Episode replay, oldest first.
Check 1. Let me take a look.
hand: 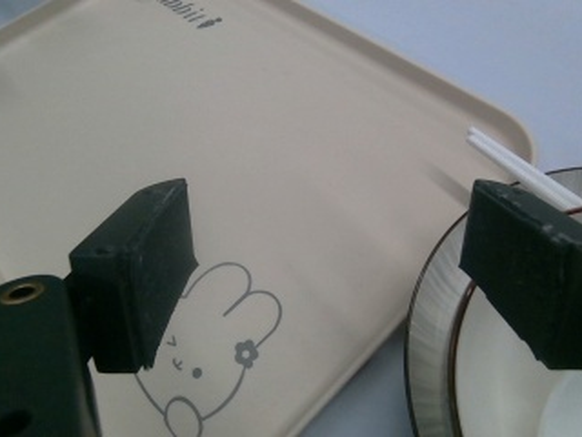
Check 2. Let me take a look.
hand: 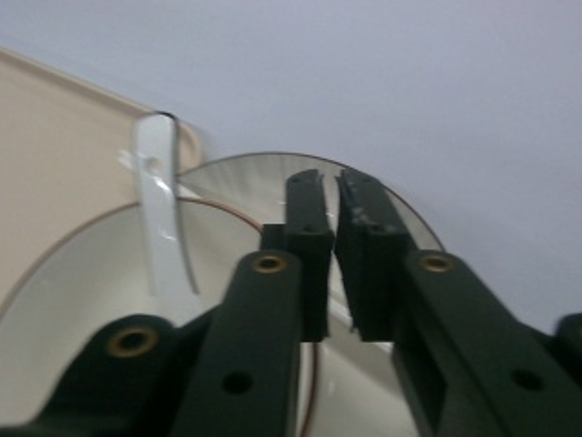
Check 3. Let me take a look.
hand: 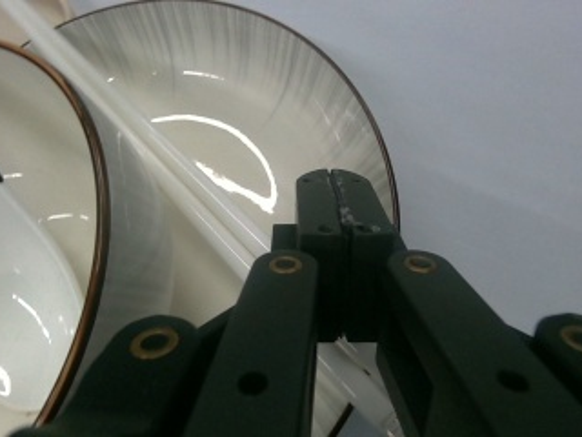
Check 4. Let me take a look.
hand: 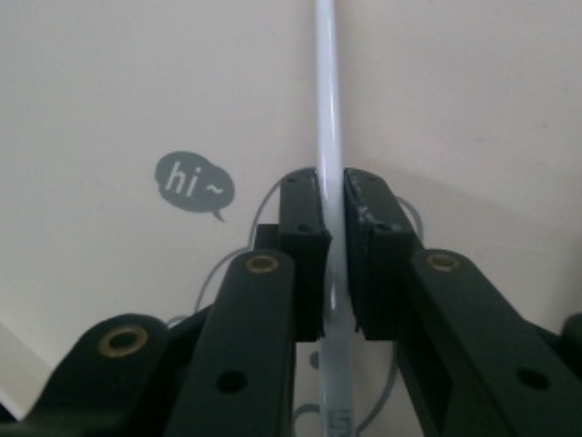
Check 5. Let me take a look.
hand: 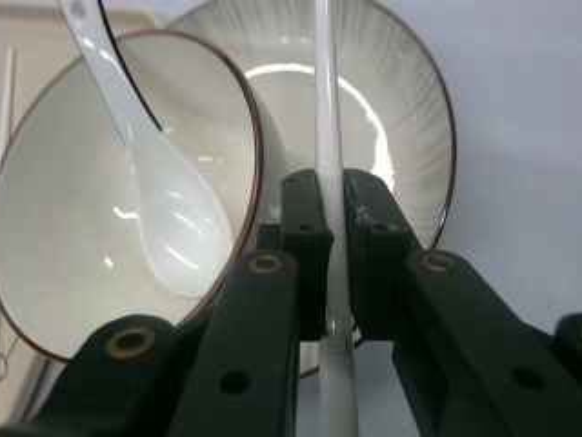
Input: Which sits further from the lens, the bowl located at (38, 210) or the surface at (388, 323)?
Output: It's the bowl located at (38, 210).
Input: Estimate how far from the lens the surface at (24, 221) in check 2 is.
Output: Its depth is about 9.7 inches.
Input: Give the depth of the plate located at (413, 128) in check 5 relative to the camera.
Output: Depth: 6.2 inches.
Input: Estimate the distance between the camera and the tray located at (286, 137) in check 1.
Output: Somewhere near 9.4 inches.
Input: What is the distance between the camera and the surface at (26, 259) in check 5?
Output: 6.0 inches from the camera.
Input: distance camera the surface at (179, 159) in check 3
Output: I'd estimate 5.9 inches.
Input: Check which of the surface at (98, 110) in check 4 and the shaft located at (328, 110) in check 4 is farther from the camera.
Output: The surface at (98, 110) in check 4 is more distant.
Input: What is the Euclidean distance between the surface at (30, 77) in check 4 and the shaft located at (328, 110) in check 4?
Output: Somewhere around 5.4 inches.
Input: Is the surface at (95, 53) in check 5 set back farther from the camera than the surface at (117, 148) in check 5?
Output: No
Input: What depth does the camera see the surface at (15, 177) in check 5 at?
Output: The surface at (15, 177) in check 5 sits about 6.2 inches away.
